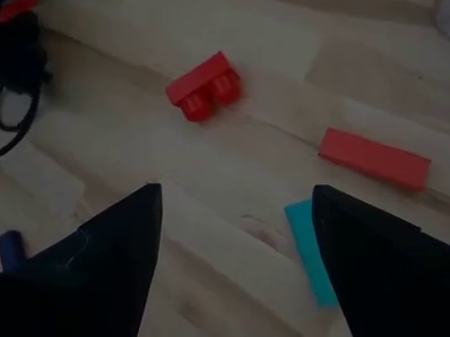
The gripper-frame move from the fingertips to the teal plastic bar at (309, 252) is 68 millimeters to the right, 126 millimeters down and 134 millimeters forward.
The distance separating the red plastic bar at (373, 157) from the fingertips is 203 millimeters.
